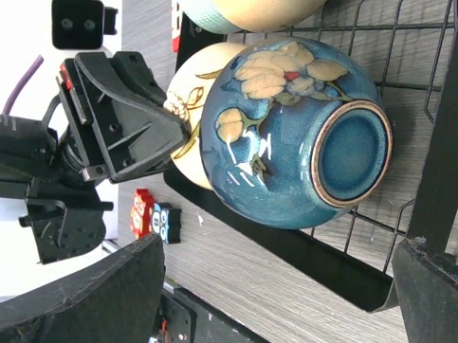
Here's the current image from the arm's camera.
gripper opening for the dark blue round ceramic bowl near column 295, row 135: 10.7 centimeters
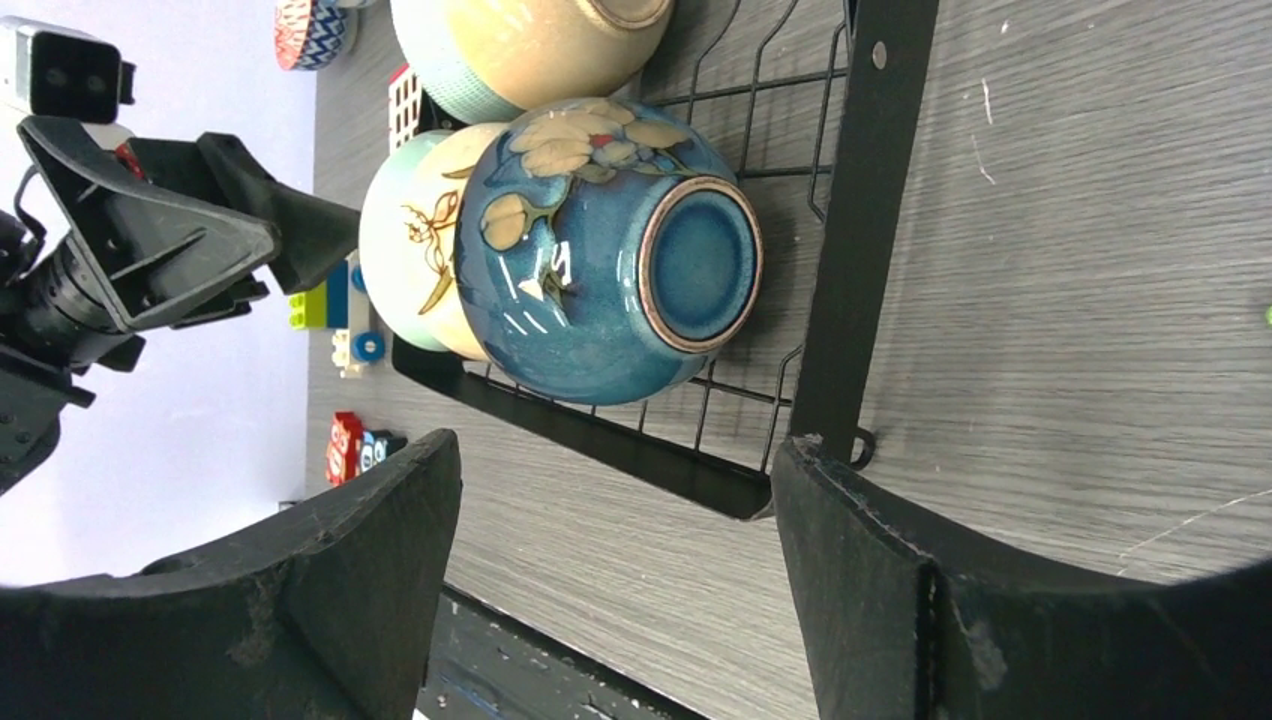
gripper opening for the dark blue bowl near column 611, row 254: 10.9 centimeters
